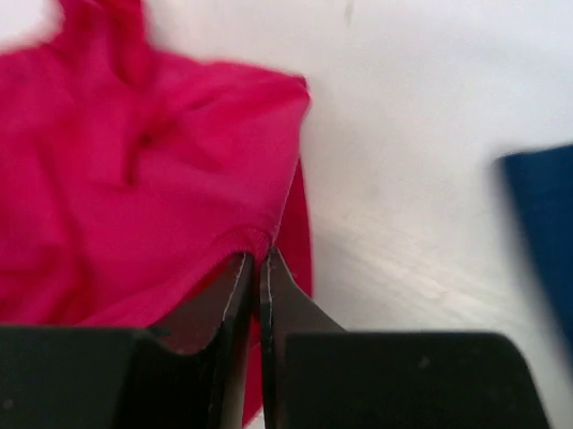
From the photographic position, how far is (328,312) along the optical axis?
8.9 cm

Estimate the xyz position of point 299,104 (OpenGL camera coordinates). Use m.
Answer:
(0.008, 0.073, -0.276)

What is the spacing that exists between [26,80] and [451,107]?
0.988 feet

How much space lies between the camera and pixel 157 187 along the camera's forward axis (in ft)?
0.91

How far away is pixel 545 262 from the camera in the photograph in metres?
0.24

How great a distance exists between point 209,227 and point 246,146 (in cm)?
5.8

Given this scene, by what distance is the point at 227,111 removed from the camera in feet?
0.91

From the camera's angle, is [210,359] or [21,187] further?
[21,187]

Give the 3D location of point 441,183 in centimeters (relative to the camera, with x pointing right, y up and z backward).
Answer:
(9.9, 2.0, -27.0)

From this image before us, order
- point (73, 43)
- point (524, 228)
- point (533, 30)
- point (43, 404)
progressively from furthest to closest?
1. point (73, 43)
2. point (533, 30)
3. point (524, 228)
4. point (43, 404)

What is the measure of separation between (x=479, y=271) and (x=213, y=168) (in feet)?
0.59

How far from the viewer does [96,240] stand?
0.905ft

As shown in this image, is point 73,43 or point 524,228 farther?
point 73,43

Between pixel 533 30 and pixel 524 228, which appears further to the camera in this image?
pixel 533 30

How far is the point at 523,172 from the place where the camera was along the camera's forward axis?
0.854 feet

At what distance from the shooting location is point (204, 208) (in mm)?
268

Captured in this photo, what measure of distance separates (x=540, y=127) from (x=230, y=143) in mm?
198

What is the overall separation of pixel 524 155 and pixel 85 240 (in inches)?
11.40

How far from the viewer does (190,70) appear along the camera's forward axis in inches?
11.52

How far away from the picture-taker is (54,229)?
0.907ft

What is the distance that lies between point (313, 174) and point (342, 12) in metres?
0.12

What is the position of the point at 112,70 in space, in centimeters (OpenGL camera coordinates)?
(-12.4, 10.3, -29.3)

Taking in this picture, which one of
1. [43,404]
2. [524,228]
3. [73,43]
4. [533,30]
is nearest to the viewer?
[43,404]
